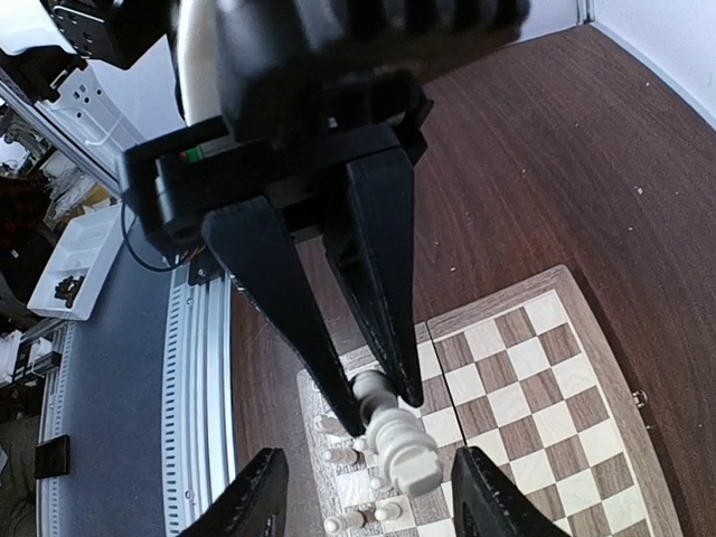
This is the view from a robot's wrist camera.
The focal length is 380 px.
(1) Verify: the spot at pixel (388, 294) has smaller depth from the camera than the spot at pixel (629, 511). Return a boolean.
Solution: True
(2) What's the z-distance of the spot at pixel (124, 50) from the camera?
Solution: 13.4 centimeters.
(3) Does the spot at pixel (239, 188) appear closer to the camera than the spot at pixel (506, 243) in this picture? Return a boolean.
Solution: True
